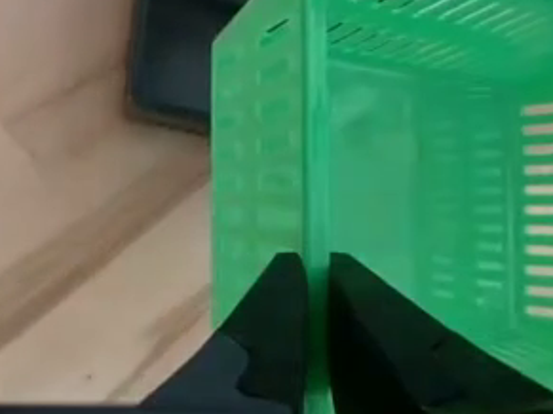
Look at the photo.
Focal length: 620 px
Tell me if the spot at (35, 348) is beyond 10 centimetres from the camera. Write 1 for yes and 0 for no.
1

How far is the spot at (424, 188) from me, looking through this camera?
20.2 centimetres.

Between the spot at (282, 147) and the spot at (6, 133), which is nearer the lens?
The spot at (282, 147).

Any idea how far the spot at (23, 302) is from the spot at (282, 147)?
16.8 centimetres.

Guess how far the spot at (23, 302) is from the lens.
24.1 centimetres.

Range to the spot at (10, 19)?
25.7 centimetres.

